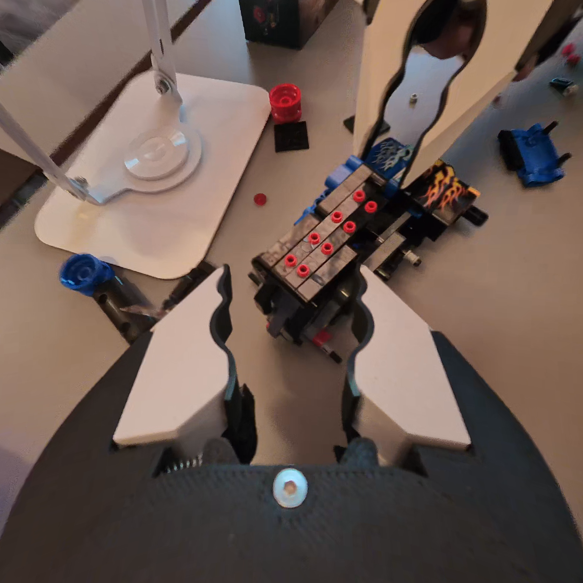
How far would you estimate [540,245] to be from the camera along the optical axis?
0.22m

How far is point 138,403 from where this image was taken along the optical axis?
0.221 ft

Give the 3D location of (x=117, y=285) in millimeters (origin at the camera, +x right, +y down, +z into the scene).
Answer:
(-139, -4, 220)

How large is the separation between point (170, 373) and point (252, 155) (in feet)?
0.81

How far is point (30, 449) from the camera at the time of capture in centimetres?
19.2

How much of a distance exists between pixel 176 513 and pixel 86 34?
53.2 centimetres

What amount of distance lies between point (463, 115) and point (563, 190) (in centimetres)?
17.0

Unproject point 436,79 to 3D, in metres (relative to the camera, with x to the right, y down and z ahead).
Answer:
(0.147, -0.214, 0.284)

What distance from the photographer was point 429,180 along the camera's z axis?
0.547 ft

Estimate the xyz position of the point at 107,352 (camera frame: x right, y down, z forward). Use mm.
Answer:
(-142, 48, 212)

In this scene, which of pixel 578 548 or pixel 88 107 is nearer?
pixel 578 548

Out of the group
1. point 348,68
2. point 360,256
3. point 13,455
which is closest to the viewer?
point 360,256

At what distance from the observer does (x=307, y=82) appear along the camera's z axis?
0.30 m

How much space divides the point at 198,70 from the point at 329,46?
0.491ft

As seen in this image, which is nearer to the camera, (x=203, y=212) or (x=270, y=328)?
(x=270, y=328)

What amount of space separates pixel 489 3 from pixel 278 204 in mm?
166

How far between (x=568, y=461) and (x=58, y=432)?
0.846 ft

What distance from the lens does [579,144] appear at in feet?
0.80

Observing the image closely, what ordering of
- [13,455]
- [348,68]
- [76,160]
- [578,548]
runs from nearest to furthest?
[578,548] < [13,455] < [76,160] < [348,68]

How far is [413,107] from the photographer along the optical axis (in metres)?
0.27

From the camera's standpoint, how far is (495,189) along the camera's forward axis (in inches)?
9.30

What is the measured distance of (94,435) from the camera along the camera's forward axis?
0.06 metres

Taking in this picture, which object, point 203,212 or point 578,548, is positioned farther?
point 203,212
